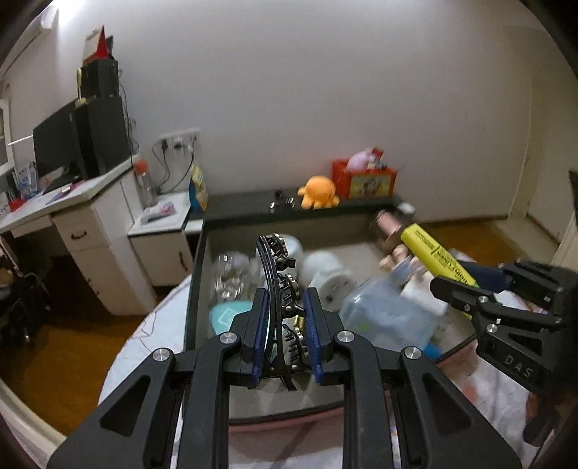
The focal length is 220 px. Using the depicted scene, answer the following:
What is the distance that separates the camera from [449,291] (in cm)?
12.0

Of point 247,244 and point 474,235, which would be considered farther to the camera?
point 474,235

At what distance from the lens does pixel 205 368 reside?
60 millimetres

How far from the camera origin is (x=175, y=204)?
41.55 inches

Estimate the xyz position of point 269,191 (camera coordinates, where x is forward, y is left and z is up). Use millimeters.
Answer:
(1241, 81, 263)

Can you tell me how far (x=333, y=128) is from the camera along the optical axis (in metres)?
1.124

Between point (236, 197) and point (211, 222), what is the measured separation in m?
0.966

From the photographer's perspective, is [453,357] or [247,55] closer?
[453,357]

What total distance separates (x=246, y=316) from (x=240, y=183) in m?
1.208

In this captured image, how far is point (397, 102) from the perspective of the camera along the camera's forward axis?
1059 millimetres

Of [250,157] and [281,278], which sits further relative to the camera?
[250,157]

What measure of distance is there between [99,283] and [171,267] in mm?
414

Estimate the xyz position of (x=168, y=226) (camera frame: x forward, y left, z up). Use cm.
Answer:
(88.8, 50.8, 4.9)

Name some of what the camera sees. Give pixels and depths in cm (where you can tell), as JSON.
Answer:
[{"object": "highlighter", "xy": [433, 253], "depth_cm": 14.2}, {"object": "dark-walled box", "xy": [194, 285], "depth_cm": 18.8}, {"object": "desk", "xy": [72, 197]}]

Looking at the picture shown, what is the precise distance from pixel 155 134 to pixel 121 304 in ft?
3.065

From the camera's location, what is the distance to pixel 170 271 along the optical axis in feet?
3.356

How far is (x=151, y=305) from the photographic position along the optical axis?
3.345 feet

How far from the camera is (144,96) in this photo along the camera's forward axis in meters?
0.833
